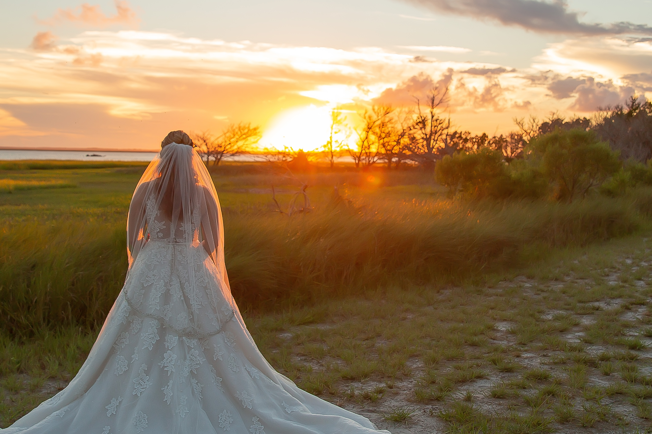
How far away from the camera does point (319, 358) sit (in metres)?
6.41

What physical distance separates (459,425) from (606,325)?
3737 mm

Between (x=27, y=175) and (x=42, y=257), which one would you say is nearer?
(x=42, y=257)

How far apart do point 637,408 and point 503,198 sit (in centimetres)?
1285

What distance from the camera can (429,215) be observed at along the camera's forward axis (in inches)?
470

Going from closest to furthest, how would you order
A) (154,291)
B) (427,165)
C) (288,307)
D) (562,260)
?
(154,291), (288,307), (562,260), (427,165)

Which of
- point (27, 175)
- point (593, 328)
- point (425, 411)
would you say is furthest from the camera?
point (27, 175)

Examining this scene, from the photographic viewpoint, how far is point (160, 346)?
4.12 m

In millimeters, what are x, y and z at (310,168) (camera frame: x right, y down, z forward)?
(-443, -1472, 17434)

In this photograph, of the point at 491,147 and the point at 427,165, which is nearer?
the point at 491,147

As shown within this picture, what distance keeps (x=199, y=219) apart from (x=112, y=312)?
0.86 m

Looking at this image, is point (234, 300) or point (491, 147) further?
point (491, 147)

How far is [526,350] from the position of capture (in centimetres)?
650

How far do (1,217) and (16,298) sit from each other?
11.5 meters

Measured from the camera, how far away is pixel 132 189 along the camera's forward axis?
30.7 m

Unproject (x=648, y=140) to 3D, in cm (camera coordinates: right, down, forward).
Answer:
(2014, -483, 3608)

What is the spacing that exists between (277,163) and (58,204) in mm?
10044

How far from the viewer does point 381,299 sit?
9.28 m

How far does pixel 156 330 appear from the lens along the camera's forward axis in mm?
4111

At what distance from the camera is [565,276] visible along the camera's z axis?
10.7 metres

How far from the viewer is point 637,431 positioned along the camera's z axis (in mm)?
4343

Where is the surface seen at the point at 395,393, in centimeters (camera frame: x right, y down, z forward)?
(61, 153, 533)

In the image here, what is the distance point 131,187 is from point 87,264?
22790 mm
